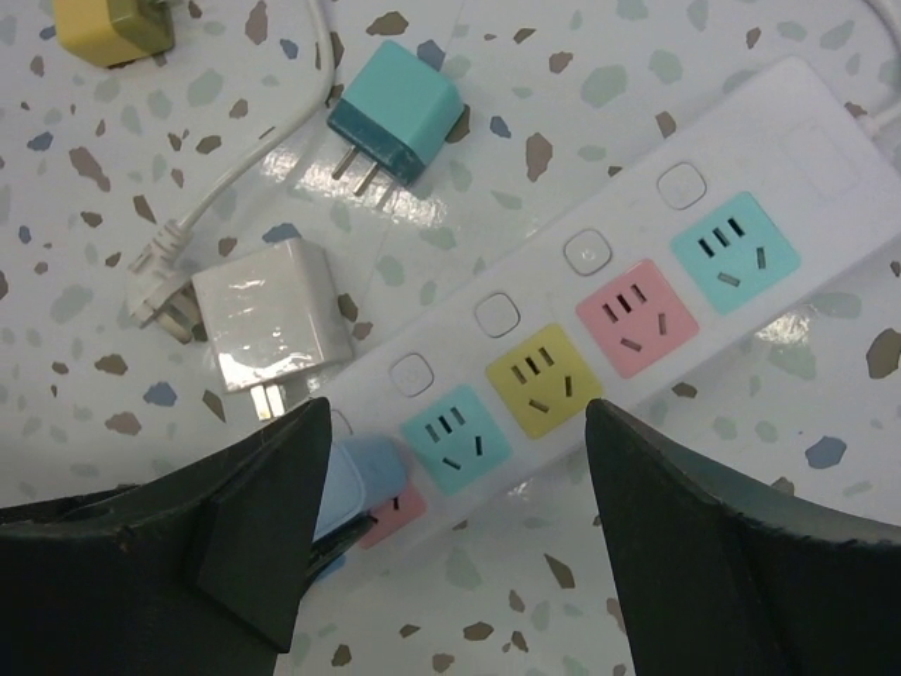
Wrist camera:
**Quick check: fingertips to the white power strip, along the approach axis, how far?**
Roughly 8.6 cm ahead of the tips.

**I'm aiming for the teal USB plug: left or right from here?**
Left, judging by the image.

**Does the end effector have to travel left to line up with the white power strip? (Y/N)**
N

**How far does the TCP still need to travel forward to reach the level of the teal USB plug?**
About 13.7 cm.

